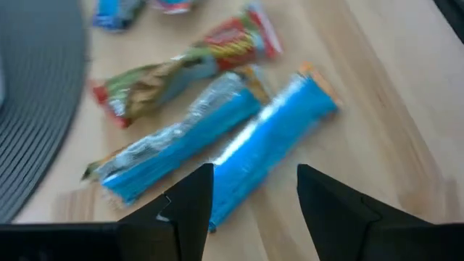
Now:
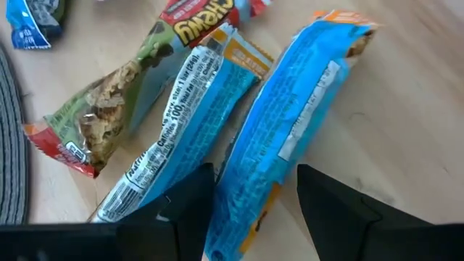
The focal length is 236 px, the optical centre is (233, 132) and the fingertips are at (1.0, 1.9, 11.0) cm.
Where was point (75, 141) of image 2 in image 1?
[121, 99]
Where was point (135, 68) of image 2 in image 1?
[176, 65]
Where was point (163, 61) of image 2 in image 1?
[196, 66]
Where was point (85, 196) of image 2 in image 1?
[108, 140]
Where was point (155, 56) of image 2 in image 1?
[192, 62]
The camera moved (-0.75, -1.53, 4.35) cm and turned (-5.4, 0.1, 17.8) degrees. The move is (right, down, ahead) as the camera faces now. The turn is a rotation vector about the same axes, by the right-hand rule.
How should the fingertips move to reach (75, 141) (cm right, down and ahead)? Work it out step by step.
Match in image 1: (121, 99)
Lens distortion: small
With the camera's turn undone = (121, 99) rotated by (5.4, -0.1, -17.8) degrees = (111, 113)
Disparity in x = 111 - 75 = 36 px
Pixels from centre = 111 - 233 = -122 px
Depth = (focal length * move right - pixels from centre * move ahead) / disparity = (236 * (-0.75) - (-122) * 4.35) / 36 = (-177 - (-530.7)) / 36 = 353.7 / 36 = 9.8 cm
Right of the camera = (x - centre x) * depth / focal length = (75 - 233) * 9.8 / 236 = -6.6 cm
Down from the camera = (y - centre y) * depth / focal length = (141 - 132) * 9.8 / 236 = 0.4 cm
From the fingertips = (right, down, depth) - fingertips = (-6.6, 0.4, 9.8) - (1.0, 1.9, 11.0) = (-7.6, -1.5, -1.2) cm
Between the fingers? no
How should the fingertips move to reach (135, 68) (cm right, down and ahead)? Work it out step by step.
Match in image 1: (176, 65)
Lens distortion: small
With the camera's turn undone = (176, 65) rotated by (5.4, -0.1, -17.8) degrees = (152, 62)
Disparity in x = 152 - 135 = 17 px
Pixels from centre = 152 - 233 = -81 px
Depth = (focal length * move right - pixels from centre * move ahead) / disparity = (236 * (-0.75) - (-81) * 4.35) / 17 = (-177 - (-352.35)) / 17 = 175.35 / 17 = 10.3 cm
Right of the camera = (x - centre x) * depth / focal length = (135 - 233) * 10.3 / 236 = -4.3 cm
Down from the camera = (y - centre y) * depth / focal length = (68 - 132) * 10.3 / 236 = -2.8 cm
From the fingertips = (right, down, depth) - fingertips = (-4.3, -2.8, 10.3) - (1.0, 1.9, 11.0) = (-5.3, -4.7, -0.7) cm
Between the fingers? no
